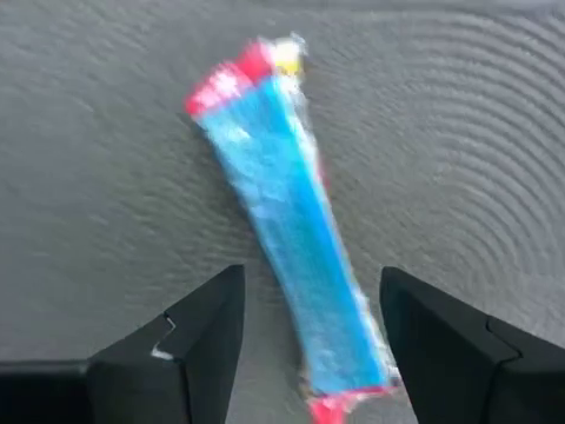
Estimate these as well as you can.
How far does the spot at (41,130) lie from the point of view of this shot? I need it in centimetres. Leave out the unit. 12.3
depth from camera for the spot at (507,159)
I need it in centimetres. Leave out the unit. 14.1
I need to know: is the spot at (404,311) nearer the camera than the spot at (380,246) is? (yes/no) yes
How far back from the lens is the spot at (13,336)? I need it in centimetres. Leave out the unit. 12.9
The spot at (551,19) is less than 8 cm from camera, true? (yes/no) no
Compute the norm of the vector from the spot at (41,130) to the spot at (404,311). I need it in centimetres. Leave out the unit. 12.3
